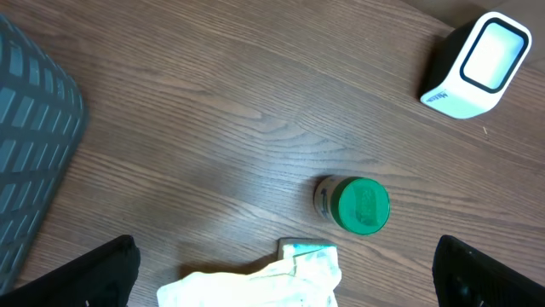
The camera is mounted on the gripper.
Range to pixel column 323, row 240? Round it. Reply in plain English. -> From the viewpoint of this photo, pixel column 323, row 240 is 39 centimetres away.
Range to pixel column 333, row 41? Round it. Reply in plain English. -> From the viewpoint of this photo, pixel column 333, row 41 is 41 centimetres away.
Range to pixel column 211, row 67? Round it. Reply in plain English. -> From the viewpoint of this photo, pixel column 211, row 67 is 37 centimetres away.
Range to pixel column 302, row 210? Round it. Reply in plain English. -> From the viewpoint of this photo, pixel column 302, row 210 is 39 centimetres away.
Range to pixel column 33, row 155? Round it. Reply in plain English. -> From the viewpoint of this photo, pixel column 33, row 155 is 23 centimetres away.
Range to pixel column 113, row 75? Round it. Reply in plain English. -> From the viewpoint of this photo, pixel column 113, row 75 is 35 centimetres away.
